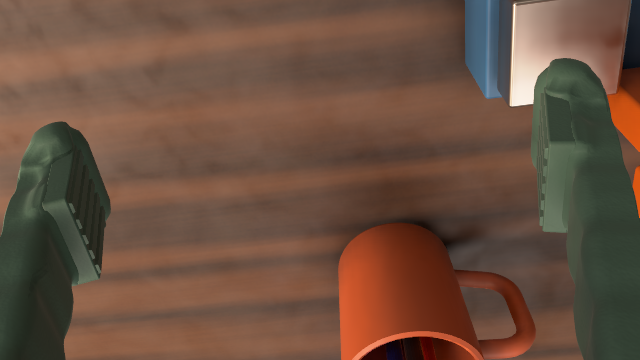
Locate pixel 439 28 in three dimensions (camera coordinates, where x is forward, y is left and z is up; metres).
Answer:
(0.327, -0.065, 0.082)

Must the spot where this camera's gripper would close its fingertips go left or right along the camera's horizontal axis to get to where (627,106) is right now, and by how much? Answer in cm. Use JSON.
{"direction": "right", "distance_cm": 13.9}

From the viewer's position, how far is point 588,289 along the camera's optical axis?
0.334 feet

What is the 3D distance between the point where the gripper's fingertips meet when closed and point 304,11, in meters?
0.16

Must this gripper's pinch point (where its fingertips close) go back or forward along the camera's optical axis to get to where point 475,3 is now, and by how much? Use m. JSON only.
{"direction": "forward", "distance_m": 0.118}

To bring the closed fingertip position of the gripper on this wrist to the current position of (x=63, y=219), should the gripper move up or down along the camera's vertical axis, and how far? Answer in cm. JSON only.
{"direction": "down", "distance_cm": 2.1}

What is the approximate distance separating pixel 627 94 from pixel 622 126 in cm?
1.5

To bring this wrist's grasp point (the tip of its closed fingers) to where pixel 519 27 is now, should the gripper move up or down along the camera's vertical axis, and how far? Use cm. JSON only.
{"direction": "up", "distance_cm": 5.3}

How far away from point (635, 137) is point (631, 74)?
38 millimetres

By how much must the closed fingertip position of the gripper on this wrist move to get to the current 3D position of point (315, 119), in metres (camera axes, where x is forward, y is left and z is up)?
(0.179, 0.000, 0.024)

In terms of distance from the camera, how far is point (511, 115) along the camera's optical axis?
1.169ft

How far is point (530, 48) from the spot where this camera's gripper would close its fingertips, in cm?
13.4

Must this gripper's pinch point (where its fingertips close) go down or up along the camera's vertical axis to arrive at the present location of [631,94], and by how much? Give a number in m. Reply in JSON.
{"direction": "up", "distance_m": 0.026}

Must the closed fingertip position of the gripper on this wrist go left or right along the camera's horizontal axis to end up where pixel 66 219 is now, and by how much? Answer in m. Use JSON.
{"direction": "left", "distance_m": 0.058}

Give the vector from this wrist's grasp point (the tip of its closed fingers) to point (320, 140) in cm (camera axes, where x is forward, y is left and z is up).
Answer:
(18.7, -0.3, 1.2)

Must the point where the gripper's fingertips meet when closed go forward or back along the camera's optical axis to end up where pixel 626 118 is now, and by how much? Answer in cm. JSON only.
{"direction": "forward", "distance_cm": 9.3}

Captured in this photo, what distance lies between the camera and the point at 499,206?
1.286ft

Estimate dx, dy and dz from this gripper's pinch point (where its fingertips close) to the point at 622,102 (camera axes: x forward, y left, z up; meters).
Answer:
(0.095, -0.139, 0.023)

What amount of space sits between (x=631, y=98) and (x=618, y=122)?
16 mm

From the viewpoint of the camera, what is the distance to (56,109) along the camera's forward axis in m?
0.35
